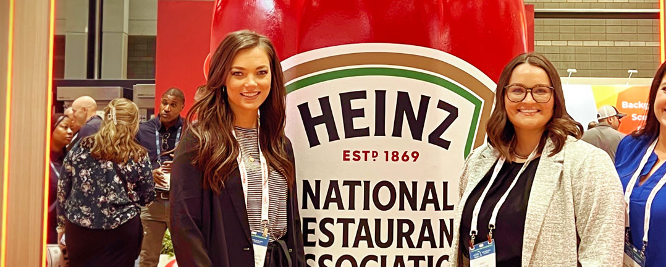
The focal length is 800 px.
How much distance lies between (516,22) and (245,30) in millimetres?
554

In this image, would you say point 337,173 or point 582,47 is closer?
point 337,173

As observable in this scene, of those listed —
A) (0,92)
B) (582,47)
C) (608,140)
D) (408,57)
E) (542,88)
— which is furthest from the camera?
(582,47)

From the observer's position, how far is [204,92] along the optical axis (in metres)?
1.43

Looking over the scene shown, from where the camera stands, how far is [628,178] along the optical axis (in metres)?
1.35

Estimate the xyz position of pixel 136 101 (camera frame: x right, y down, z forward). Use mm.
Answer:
(-1411, -230, 5969)

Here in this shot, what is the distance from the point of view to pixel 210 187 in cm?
135

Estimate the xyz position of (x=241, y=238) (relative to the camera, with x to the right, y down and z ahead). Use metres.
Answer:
(-0.15, 0.18, 1.37)

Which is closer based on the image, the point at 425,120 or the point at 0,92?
the point at 425,120

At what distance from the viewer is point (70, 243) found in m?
3.06

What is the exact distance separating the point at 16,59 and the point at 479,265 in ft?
4.43

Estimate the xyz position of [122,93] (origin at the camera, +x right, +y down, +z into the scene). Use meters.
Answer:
(-1.42, -0.27, 5.59)

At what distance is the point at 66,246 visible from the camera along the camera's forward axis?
306 centimetres

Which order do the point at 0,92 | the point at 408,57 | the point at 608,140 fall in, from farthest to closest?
1. the point at 608,140
2. the point at 0,92
3. the point at 408,57

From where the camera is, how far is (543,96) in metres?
1.28

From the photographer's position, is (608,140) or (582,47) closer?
(608,140)

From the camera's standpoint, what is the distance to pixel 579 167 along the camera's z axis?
1250 millimetres

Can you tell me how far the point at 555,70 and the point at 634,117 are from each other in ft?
18.3

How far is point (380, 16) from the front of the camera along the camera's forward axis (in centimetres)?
155

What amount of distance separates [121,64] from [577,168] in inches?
316

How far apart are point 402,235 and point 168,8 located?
11.9 ft

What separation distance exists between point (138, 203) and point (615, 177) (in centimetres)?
225

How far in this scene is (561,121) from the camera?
131 centimetres
